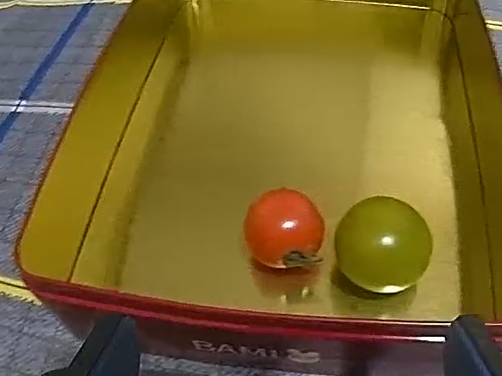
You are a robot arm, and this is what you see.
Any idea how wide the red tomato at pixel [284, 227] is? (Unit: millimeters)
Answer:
Something like 32 mm.
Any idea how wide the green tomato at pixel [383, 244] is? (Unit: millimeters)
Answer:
Something like 36 mm.
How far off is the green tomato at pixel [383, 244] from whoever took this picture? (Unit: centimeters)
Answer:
18.4 cm from the camera.
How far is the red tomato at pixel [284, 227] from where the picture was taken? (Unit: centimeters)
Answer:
19.5 cm.
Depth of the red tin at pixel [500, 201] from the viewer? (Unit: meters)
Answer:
Estimated at 0.197 m.
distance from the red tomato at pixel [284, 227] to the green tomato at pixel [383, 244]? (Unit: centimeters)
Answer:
They're about 3.7 cm apart.
